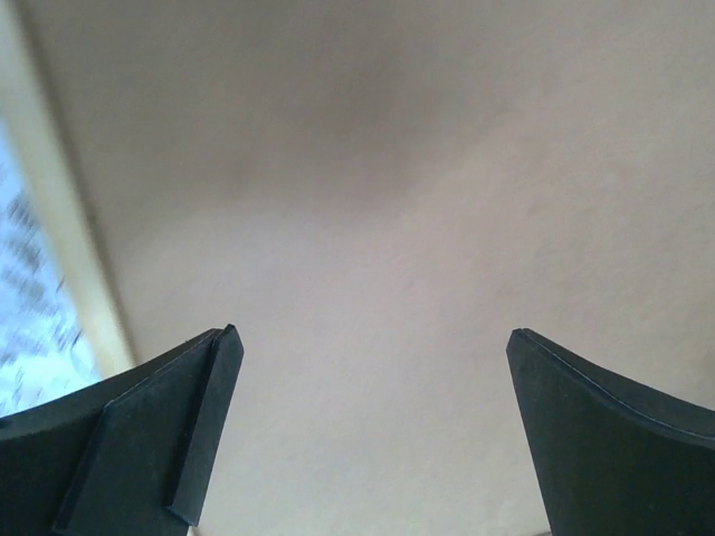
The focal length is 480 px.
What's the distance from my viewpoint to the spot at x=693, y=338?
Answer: 30.2 cm
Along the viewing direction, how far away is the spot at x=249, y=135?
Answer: 20.1 cm
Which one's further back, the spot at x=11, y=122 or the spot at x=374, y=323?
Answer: the spot at x=374, y=323
